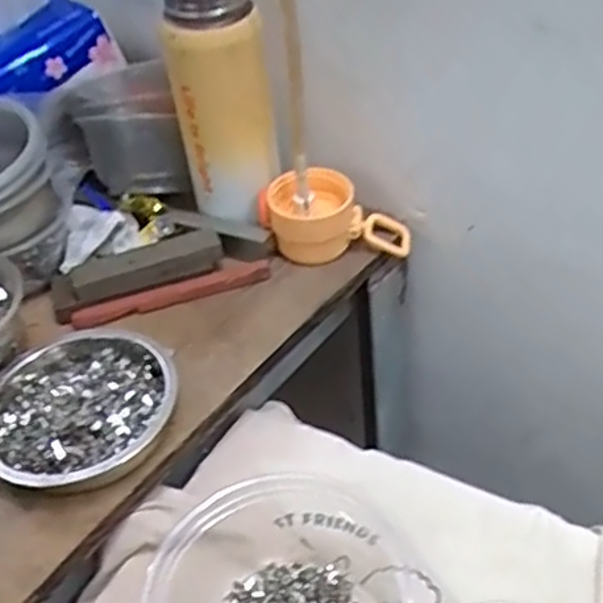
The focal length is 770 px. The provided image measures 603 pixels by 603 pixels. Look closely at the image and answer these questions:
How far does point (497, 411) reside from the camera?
718 mm

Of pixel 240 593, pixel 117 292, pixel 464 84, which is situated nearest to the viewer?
pixel 240 593

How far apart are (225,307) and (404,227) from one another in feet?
0.53

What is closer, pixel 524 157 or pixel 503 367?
pixel 524 157

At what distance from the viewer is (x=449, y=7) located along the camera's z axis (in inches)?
19.49

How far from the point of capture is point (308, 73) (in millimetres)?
531

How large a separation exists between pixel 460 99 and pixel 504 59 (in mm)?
43

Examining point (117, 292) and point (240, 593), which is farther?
point (117, 292)

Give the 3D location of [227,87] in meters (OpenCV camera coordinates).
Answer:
(-0.053, -0.152, 0.557)

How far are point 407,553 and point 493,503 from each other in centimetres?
6.5

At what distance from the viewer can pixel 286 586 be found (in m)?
0.43

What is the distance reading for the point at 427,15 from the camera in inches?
19.70

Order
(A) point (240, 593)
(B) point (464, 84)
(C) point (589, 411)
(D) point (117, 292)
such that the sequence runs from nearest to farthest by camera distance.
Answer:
1. (A) point (240, 593)
2. (B) point (464, 84)
3. (D) point (117, 292)
4. (C) point (589, 411)

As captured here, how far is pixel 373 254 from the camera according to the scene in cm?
60.2

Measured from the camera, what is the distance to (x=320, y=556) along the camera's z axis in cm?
45.0

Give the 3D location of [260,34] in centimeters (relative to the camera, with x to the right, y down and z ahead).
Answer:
(-2.8, -18.0, 53.0)

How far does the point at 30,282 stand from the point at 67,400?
15.3 centimetres

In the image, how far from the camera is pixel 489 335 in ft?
2.20

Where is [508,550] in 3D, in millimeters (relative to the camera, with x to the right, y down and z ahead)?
(122, 146, 440)

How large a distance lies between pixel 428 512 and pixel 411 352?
0.27m

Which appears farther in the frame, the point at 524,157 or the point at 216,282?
the point at 216,282

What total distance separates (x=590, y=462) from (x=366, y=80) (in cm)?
39.8

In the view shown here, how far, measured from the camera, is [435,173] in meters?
0.58
